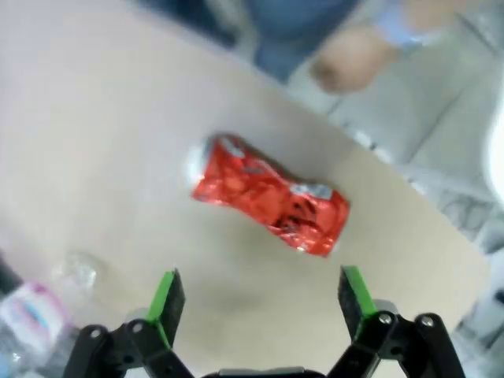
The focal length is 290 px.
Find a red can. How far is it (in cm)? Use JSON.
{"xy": [268, 198], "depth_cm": 20.5}
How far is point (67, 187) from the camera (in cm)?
24.7
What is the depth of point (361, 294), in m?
0.104
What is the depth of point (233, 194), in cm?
20.3
